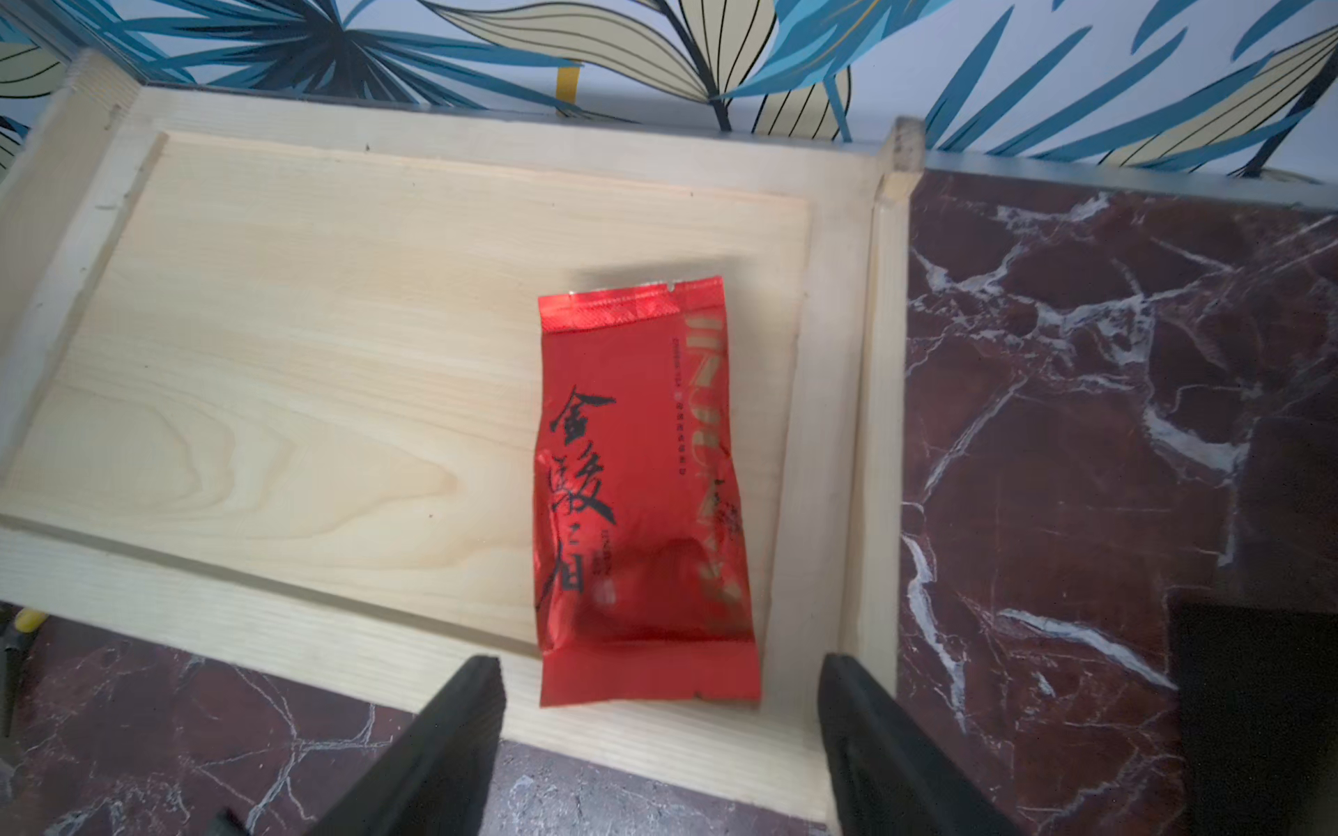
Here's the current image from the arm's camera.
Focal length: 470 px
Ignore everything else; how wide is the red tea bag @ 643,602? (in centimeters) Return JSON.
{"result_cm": 5.3}
